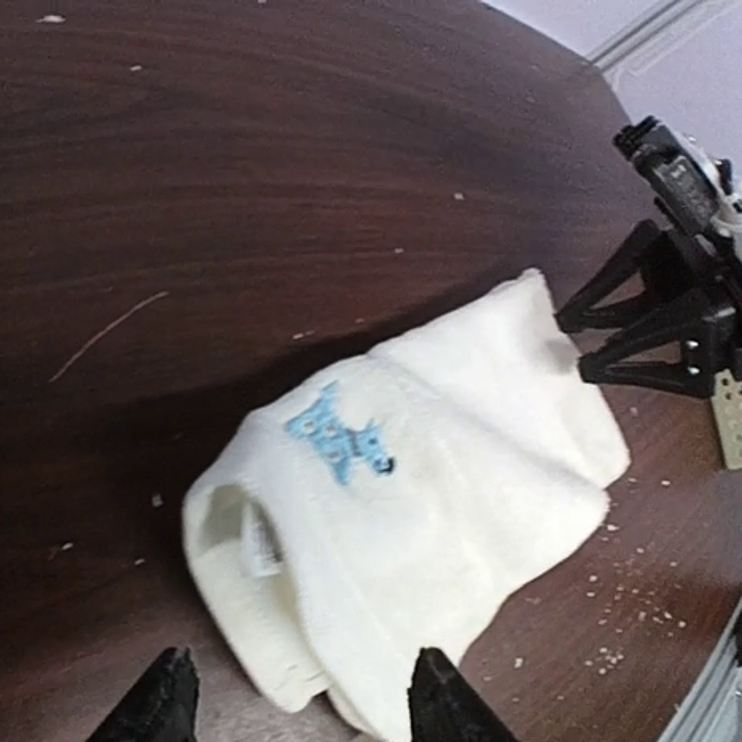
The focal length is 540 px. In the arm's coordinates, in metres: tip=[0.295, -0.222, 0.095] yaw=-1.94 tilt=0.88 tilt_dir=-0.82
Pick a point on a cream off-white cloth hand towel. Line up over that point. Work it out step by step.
Cream off-white cloth hand towel: pixel (381, 505)
Spot straight below the gripper: (181, 631)
Gap right in the picture ≈ 0.068 m
Gap up in the picture ≈ 0.046 m
Picture right, in the arm's axes = (cos(yaw), sin(yaw)) = (cos(-1.94), sin(-1.94)) = (-0.361, -0.933)
Picture up, in the arm's axes = (-sin(yaw), cos(yaw)) = (0.933, -0.361)
Move = gap right * picture right + gap up * picture up = 0.068 * (-0.361, -0.933) + 0.046 * (0.933, -0.361) = (0.018, -0.080) m
New position = tip + move = (0.295, -0.222) + (0.018, -0.080) = (0.313, -0.302) m
Length of the move = sqrt(0.018^2 + (-0.080)^2) = 0.082 m
Lined up already (within 0.02 m)? 0.082 >= 0.02, so no
